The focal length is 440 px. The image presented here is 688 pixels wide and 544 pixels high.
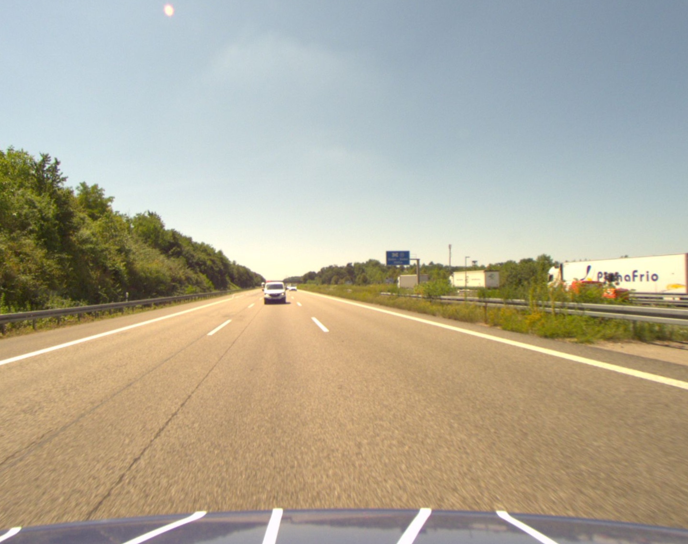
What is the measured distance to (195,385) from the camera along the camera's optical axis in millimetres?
7045

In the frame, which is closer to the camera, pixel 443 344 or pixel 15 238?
pixel 443 344

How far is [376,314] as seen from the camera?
71.2ft

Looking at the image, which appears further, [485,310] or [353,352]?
[485,310]

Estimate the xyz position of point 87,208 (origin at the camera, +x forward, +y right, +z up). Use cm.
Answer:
(3857, -2455, 611)

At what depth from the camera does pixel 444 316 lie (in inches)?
725

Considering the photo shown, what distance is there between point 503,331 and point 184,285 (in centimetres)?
4694

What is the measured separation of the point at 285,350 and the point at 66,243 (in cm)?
2343

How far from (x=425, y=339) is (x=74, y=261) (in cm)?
2310

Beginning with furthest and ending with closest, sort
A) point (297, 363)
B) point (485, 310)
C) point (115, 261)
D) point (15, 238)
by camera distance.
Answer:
point (115, 261) → point (15, 238) → point (485, 310) → point (297, 363)

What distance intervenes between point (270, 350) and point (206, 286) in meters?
59.2

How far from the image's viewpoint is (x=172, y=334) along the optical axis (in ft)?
47.3

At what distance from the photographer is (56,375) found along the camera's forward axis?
7.79 m

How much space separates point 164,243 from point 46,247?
36.7 m

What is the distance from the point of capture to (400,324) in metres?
16.8

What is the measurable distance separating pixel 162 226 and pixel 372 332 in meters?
60.0

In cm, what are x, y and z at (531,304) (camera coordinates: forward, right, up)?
(1421, 549, -101)

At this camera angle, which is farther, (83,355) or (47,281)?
(47,281)

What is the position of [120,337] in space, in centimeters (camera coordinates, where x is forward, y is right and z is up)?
(1391, -773, -223)

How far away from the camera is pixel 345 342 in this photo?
1204 cm

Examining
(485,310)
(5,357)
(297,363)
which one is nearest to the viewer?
(297,363)

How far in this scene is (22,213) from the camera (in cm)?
2324

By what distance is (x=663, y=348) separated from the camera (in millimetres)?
10572
